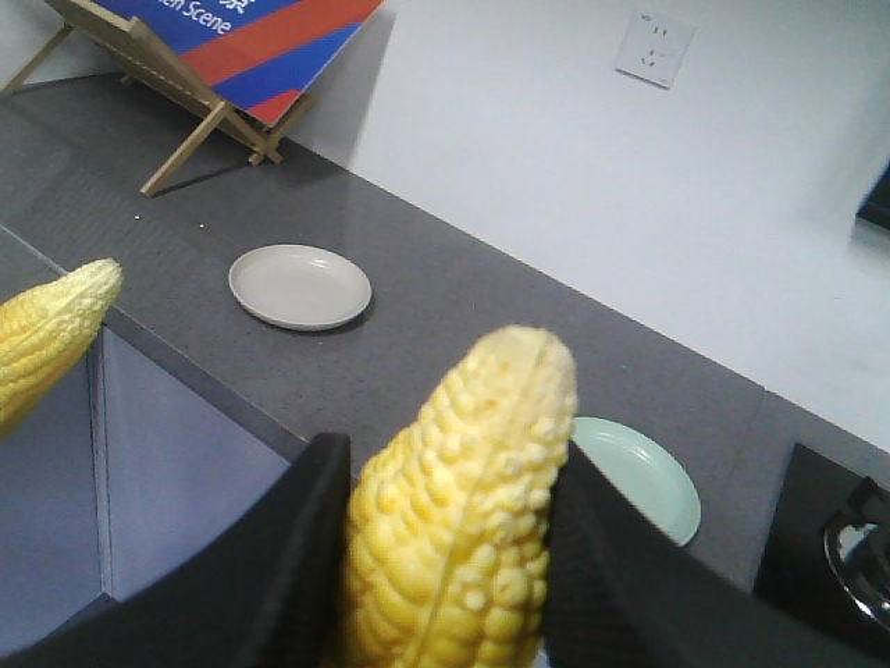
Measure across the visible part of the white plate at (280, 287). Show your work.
True size ≈ 19.5 cm
Edges: (230, 287), (370, 287)
Size in pixels = 370 - 230 = 140 px
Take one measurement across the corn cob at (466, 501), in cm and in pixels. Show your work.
True size ≈ 3.1 cm
Edges: (357, 485), (547, 514)
Size in pixels = sqrt((547 - 357)^2 + (514 - 485)^2) = 192 px
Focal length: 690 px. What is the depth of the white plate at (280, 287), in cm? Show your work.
Depth = focal length * true size / size in pixels = 690 * 19.5 / 140 = 96.1 cm
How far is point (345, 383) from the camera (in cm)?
86.4
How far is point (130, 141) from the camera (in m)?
1.232
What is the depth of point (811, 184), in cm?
94.8
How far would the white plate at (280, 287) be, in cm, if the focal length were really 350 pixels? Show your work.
Depth = focal length * true size / size in pixels = 350 * 19.5 / 140 = 48.8 cm
